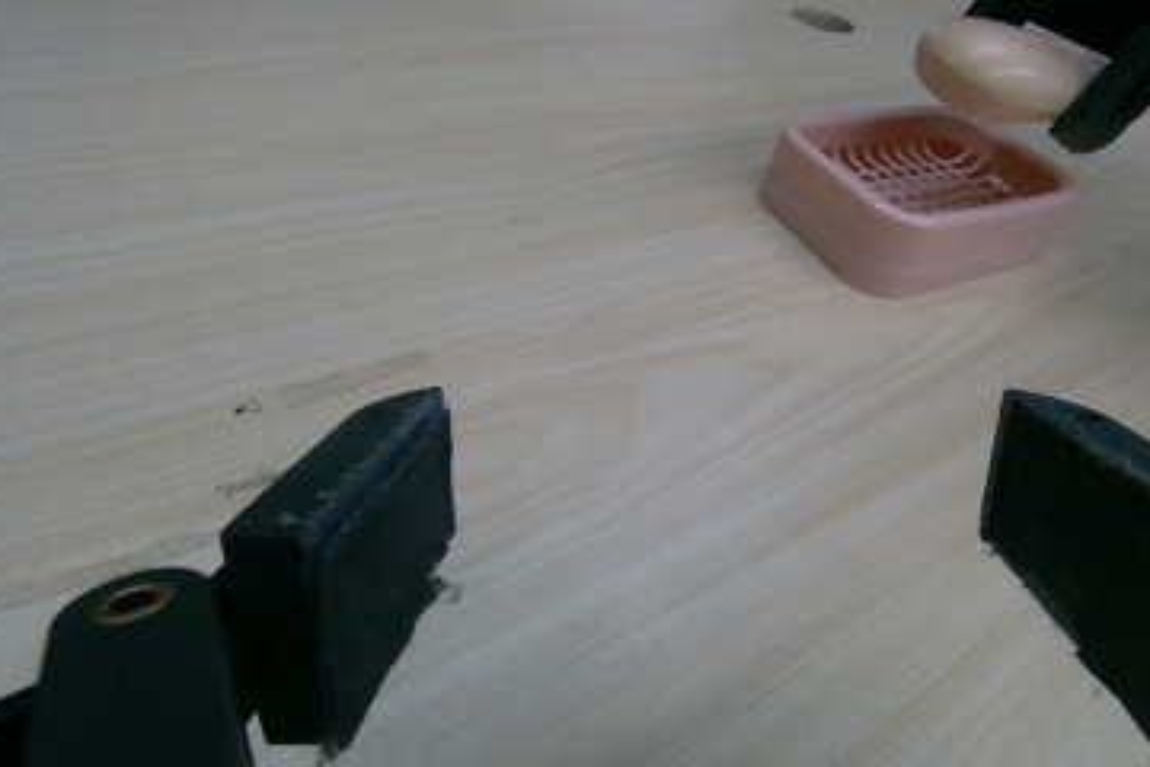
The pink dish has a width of 13cm.
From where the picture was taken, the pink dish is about 26cm away.
